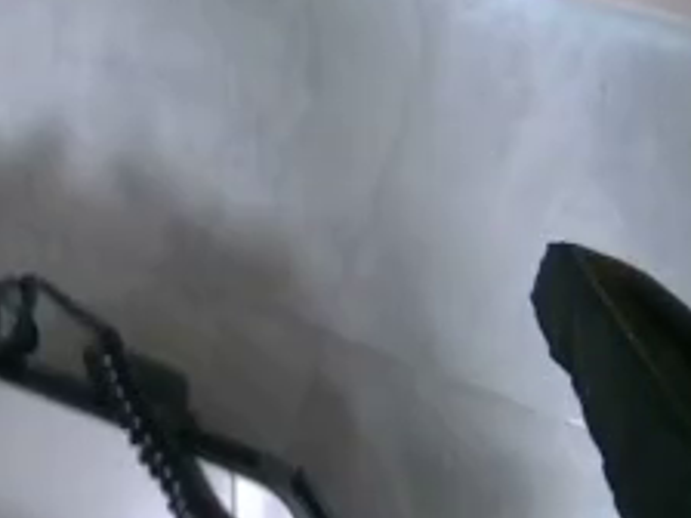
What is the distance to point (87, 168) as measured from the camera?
2.539 feet

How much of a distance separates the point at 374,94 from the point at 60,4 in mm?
251

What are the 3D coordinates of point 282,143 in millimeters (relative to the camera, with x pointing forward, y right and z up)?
(769, -50, 86)

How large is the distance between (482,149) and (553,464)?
228 millimetres

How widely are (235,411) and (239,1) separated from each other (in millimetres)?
309

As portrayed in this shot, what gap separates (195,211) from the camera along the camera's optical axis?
30.39 inches

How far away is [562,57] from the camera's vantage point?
2.494ft

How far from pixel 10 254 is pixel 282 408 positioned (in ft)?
0.805

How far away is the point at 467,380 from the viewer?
2.515 ft

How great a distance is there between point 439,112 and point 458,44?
0.049m

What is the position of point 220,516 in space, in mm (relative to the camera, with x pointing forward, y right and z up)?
(520, -64, -133)

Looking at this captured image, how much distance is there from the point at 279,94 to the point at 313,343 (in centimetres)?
18.7

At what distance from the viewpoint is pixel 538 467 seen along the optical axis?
76.8cm

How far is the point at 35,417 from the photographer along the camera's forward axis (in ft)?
1.726

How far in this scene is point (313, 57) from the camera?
0.766 m

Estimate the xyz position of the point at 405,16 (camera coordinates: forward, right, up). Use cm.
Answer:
(76.3, 3.8, 17.3)

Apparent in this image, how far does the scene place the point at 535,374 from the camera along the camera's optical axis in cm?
76.4

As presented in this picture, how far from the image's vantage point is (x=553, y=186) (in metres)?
0.762
